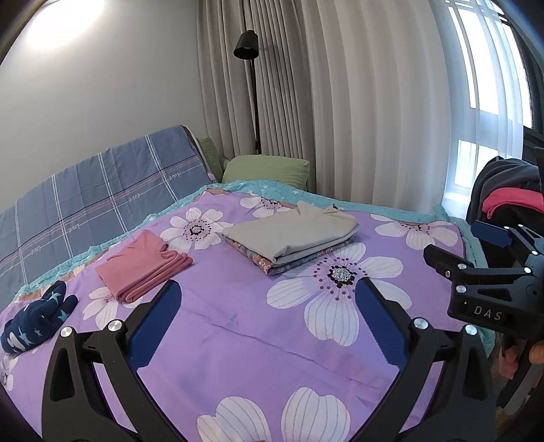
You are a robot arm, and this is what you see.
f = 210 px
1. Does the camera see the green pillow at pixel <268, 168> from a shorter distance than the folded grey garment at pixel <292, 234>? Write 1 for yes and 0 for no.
0
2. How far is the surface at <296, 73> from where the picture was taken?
853mm.
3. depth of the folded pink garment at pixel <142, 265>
The depth is 433mm.
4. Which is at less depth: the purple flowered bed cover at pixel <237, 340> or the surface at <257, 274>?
Closer: the purple flowered bed cover at pixel <237, 340>
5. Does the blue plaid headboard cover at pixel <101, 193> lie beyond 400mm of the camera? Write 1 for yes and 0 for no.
1
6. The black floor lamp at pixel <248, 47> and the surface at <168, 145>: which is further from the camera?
The surface at <168, 145>.
